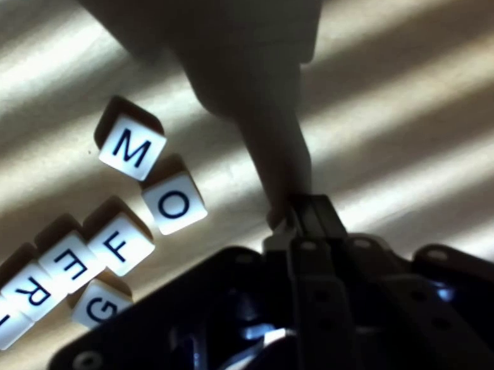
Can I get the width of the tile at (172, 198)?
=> 1.9 centimeters
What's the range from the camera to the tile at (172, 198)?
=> 16.9 centimeters
